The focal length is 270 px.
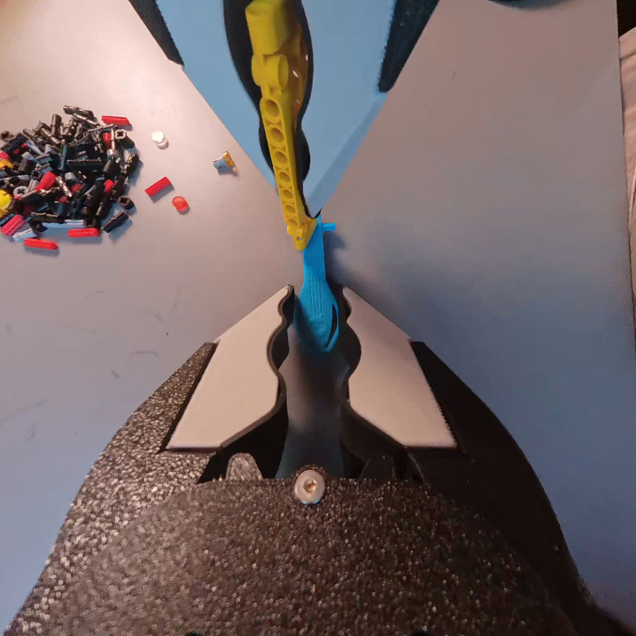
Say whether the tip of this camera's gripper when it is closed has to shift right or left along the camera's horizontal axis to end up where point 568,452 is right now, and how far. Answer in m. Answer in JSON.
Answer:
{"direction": "right", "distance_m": 0.132}

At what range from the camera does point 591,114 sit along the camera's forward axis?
0.181 m

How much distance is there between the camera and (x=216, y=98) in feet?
0.282

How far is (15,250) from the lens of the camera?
0.518 feet

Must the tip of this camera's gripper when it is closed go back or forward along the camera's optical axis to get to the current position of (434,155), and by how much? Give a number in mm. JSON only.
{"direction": "forward", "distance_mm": 21}

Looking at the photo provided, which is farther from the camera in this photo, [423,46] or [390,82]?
[423,46]

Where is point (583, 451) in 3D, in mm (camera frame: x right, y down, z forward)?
(139, 70, 140)

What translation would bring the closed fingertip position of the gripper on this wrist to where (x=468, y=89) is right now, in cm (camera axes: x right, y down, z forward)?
(10.3, -14.2, 3.1)

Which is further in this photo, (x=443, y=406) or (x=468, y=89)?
(x=468, y=89)

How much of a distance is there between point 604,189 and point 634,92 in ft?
0.250

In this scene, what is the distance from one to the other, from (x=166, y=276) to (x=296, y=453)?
0.124 meters

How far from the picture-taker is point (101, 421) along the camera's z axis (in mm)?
141

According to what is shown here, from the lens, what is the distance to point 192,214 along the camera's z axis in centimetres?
16.4

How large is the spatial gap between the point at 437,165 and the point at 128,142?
0.197 m

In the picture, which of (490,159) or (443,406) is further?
(490,159)

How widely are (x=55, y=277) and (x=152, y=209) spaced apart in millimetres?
67

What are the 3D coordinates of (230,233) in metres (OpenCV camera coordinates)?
(-0.053, -0.051, 0.162)

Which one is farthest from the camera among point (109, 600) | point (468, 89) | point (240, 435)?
point (468, 89)

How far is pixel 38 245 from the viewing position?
6.07 inches

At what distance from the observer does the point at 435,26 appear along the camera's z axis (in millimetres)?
193

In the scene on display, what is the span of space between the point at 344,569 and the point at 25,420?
186mm

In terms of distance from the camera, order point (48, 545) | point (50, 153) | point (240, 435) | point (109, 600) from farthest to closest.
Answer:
1. point (50, 153)
2. point (48, 545)
3. point (240, 435)
4. point (109, 600)

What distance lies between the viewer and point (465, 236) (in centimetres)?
16.3

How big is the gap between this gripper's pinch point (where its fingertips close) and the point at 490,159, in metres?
0.144

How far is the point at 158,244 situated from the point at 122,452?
0.134 meters

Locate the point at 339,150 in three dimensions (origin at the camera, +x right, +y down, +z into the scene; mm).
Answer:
(7, -57, 91)

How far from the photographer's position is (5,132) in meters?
0.168
